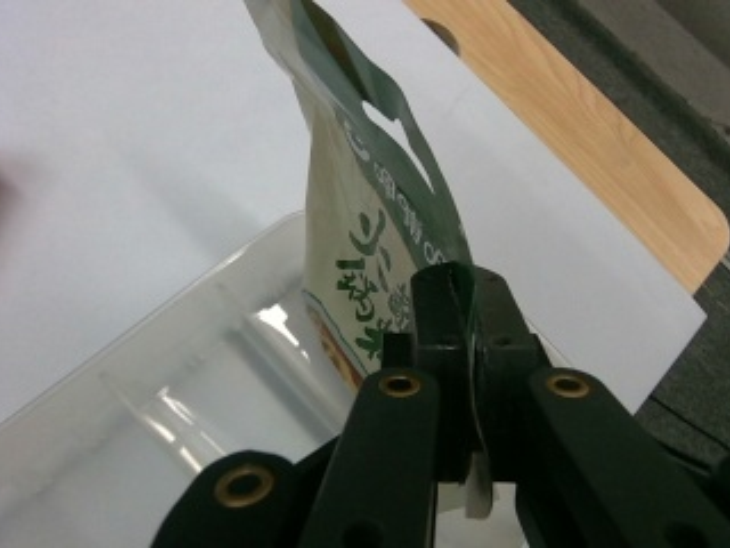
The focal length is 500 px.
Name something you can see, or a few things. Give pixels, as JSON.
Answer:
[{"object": "pouch", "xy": [384, 245]}]

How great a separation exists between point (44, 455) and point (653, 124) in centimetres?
128.7

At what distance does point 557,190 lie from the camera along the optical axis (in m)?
0.296

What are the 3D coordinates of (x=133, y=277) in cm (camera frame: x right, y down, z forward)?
(-11.1, 0.2, 24.9)

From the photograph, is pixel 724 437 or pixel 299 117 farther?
pixel 724 437

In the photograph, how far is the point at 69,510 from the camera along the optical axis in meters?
0.216

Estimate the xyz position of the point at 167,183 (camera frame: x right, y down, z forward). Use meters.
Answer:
(-0.101, -0.047, 0.266)

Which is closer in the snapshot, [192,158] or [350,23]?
[192,158]

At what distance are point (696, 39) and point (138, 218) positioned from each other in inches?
58.59

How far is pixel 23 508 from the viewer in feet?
0.703

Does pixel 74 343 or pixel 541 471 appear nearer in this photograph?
pixel 541 471

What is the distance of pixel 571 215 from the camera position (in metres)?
0.292

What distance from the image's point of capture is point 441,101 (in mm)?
305

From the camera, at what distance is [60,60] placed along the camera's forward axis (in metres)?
0.281

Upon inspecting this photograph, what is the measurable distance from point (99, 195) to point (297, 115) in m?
0.111

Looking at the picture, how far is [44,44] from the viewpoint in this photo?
0.283 m

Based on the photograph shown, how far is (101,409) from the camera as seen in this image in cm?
22.8

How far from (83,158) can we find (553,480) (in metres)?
0.277
